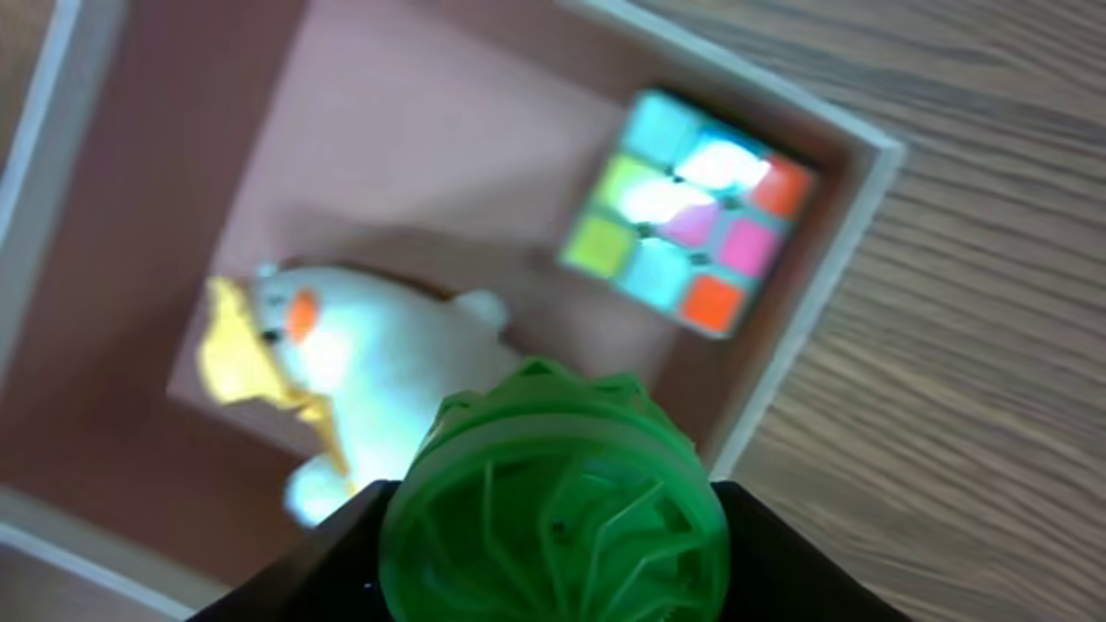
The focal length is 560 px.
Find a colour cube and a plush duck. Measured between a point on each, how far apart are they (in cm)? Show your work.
Colour cube: at (685, 225), depth ≈ 17.3 cm
Plush duck: at (336, 344), depth ≈ 18.5 cm
Difference across the image ≈ 11.8 cm
Depth difference = 18.5 − 17.3 = 1.2 cm
Straight-line distance = √(difference across the image² + depth difference²) = √(11.8² + 1.2²) = 11.9 cm
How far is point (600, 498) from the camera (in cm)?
8.1
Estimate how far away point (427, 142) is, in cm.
22.4
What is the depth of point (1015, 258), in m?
0.22
